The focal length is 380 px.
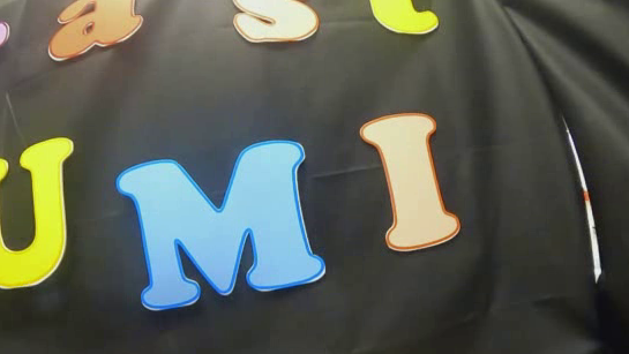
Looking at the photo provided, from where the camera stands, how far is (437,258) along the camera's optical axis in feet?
2.180

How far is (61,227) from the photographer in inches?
21.47

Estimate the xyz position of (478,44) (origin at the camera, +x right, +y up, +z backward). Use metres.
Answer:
(0.404, 0.389, -0.807)

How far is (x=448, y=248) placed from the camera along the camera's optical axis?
67.3cm

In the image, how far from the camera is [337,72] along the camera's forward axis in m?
0.727

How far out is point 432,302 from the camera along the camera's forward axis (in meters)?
0.641

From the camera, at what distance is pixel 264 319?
23.01 inches

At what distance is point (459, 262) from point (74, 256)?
727 mm

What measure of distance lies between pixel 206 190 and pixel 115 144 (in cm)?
20.1

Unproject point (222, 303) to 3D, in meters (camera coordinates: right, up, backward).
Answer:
(-0.157, -0.242, -0.579)

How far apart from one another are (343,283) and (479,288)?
29.0cm

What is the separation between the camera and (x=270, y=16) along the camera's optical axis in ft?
2.438

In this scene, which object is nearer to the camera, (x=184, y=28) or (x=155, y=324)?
(x=155, y=324)

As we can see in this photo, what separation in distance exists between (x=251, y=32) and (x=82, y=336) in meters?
0.751

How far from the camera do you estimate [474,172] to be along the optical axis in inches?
28.44

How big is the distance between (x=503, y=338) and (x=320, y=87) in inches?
27.00

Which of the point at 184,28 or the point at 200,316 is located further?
the point at 184,28

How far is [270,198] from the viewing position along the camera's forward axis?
638 mm

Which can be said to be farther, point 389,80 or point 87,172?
point 389,80

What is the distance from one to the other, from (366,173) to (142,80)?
0.477m

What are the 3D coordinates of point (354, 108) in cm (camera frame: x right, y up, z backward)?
(7.9, 15.2, -71.2)
